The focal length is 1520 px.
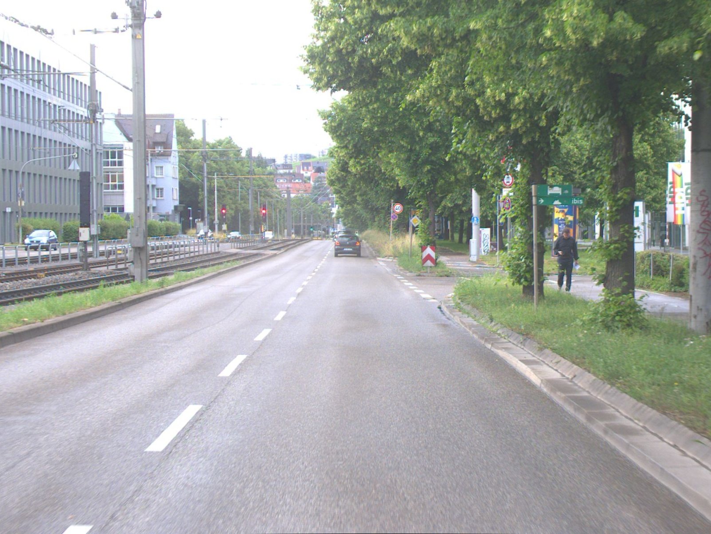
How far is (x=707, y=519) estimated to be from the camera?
28.1 feet

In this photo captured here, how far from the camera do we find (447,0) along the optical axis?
20288mm

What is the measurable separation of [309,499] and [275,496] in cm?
32

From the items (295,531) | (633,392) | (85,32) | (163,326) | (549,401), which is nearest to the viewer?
(295,531)

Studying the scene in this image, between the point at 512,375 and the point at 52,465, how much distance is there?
796 cm

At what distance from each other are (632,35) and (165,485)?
1037 cm

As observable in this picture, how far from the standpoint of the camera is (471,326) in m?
27.2

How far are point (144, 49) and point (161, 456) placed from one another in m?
30.9

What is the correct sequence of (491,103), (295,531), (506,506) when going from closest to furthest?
(295,531)
(506,506)
(491,103)

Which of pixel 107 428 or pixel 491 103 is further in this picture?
pixel 491 103

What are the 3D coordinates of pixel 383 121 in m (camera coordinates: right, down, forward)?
(1.10, -5.68, 59.94)

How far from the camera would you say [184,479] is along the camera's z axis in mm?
9825

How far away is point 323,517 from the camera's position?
332 inches

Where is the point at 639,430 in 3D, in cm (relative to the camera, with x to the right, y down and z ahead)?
(219, 125, 1170)

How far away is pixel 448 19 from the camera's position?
19.4 metres

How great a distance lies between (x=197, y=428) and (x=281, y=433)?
702 mm

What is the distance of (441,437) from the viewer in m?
11.9

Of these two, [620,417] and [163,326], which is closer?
[620,417]

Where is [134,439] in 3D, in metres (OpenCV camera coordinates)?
(-1.69, 1.31, 11.67)

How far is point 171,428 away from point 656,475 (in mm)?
4096

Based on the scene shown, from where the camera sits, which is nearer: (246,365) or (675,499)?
(675,499)

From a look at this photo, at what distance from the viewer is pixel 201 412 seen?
44.1ft

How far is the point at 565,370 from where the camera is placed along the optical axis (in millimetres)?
16744
